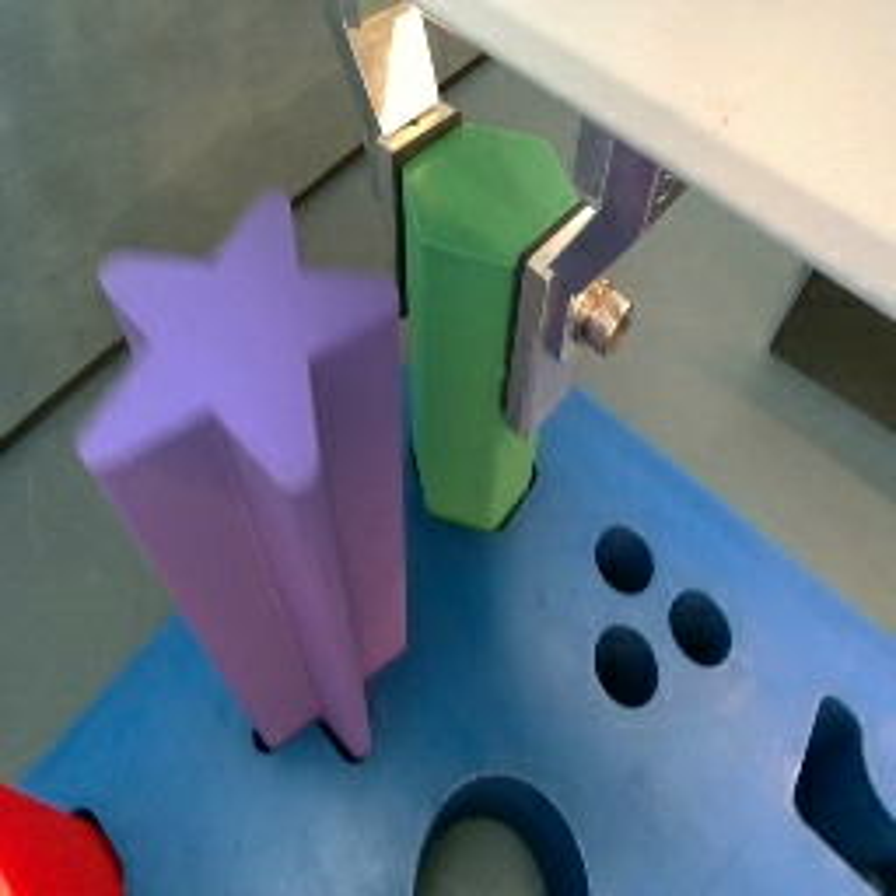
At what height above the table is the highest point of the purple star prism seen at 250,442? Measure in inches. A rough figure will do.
6 inches

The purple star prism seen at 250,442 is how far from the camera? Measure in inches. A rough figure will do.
3 inches

